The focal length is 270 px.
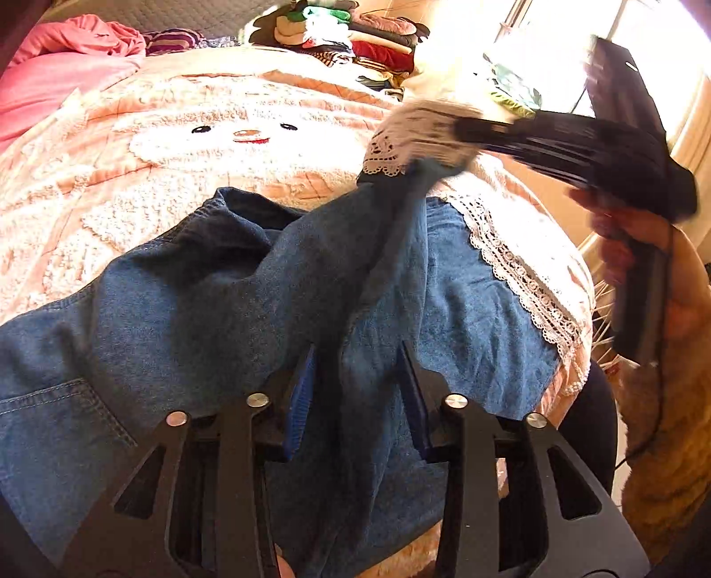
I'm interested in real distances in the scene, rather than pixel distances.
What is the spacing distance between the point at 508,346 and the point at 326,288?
6.09 inches

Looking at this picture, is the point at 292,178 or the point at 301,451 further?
the point at 292,178

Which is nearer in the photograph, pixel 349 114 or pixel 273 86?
pixel 349 114

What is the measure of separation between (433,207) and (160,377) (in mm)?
260

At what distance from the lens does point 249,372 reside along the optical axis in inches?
4.38

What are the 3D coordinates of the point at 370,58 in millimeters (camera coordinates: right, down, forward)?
(101, -1448, 1317)

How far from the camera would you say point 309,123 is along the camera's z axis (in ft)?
1.176

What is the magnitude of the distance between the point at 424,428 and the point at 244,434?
5.0cm

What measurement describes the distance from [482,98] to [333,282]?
6.461ft

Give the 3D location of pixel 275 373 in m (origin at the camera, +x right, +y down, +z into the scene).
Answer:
(-0.028, 0.032, 0.092)

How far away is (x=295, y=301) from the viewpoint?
13.2 centimetres

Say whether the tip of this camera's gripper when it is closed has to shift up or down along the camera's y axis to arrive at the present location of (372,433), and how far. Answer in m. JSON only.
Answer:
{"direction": "down", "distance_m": 0.030}

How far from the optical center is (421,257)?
16.1cm

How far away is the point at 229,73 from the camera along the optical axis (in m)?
0.510

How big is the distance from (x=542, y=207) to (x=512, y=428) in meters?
0.576

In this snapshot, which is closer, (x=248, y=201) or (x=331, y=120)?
(x=248, y=201)

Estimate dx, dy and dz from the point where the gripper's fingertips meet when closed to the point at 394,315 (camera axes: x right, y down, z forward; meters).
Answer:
(0.021, -0.019, 0.008)

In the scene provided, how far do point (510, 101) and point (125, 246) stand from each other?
1.981 meters

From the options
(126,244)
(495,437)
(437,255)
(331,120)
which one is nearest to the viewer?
(495,437)

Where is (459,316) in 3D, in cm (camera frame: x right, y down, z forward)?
(7.8, 2.4, 19.2)

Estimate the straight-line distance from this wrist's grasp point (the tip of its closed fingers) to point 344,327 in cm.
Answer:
1.5

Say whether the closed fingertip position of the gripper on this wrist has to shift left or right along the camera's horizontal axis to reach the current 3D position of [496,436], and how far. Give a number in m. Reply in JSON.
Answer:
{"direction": "right", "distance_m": 0.041}

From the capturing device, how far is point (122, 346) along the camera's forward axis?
97 mm

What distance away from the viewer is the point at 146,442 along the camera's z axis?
51mm

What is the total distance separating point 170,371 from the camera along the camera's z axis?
10.4cm

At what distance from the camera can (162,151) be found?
0.218 m

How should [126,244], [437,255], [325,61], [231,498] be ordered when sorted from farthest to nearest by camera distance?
[325,61] > [437,255] > [126,244] > [231,498]
